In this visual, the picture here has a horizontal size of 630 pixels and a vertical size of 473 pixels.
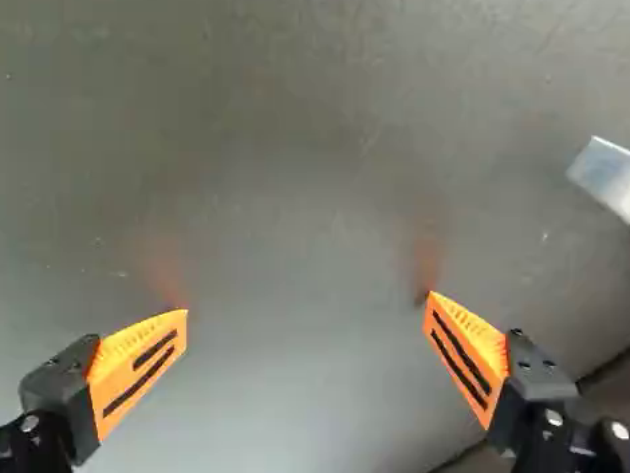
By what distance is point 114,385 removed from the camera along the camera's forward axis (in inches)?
4.82

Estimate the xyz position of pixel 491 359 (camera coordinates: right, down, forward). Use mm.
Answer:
(68, 48, 130)

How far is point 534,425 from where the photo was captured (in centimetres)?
10.6

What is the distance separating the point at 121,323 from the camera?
0.148m

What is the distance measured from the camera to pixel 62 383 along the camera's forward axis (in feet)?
0.352

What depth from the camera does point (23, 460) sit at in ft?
0.293

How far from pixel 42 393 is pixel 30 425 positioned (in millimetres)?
10

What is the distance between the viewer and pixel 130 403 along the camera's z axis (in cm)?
13.6

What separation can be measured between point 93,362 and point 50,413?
0.075 ft

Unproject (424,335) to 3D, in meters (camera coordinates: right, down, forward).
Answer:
(0.063, 0.057, 0.191)

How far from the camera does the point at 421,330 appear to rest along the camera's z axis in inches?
7.50

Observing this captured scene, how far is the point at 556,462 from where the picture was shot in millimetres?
96

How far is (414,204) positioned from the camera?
14.6 centimetres

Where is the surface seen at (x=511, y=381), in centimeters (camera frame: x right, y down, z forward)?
(6.9, 5.1, 11.9)
